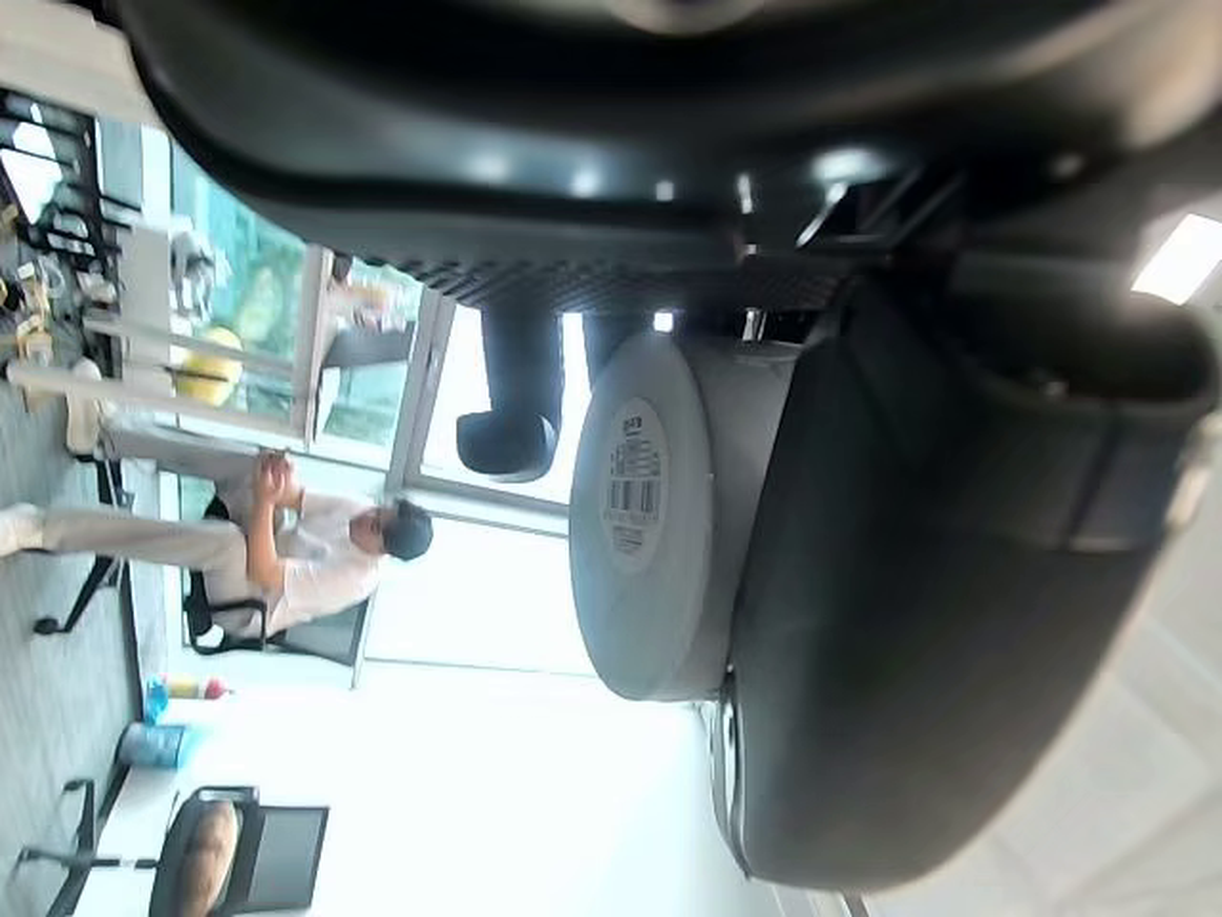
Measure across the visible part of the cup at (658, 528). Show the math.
True size ≈ 6.0 cm
Edge pixels: (620, 694), (703, 337)
Size in pixels = √((703 - 620)² + (694 - 337)²) = 367 px
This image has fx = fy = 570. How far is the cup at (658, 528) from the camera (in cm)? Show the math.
Distance from the camera = focal length · true size / size in pixels = 570 · 6.0 / 367 = 9.3 cm
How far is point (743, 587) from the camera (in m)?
0.073
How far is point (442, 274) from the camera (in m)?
0.068
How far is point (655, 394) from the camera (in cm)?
9.0
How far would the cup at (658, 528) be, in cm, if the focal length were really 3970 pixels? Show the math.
Distance from the camera = focal length · true size / size in pixels = 3970 · 6.0 / 367 = 64.9 cm
